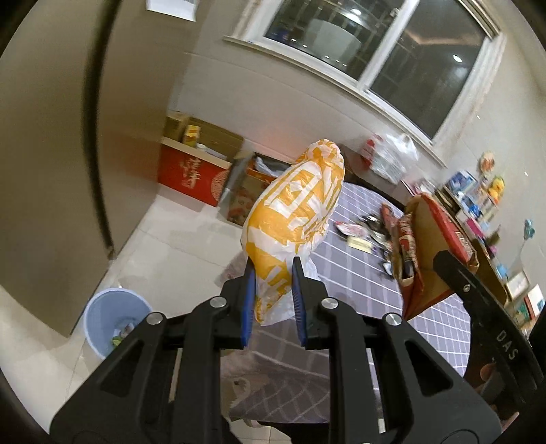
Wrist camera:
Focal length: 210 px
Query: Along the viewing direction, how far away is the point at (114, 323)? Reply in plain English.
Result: Along the camera's viewing axis, the point at (114, 323) is 51.9 centimetres out.
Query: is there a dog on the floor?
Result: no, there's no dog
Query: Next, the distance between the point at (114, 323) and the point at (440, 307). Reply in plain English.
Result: distance from the point at (114, 323) to the point at (440, 307) is roughly 98.7 centimetres
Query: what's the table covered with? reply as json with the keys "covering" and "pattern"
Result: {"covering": "tablecloth", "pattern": "checked"}
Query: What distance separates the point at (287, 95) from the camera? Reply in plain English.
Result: The depth of the point at (287, 95) is 103.5 centimetres.
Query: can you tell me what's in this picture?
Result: a black gripper is in front of a yellow-and-white bag, with a cluttered table under a window on the right and cardboard boxes and a small round bin on the floor.
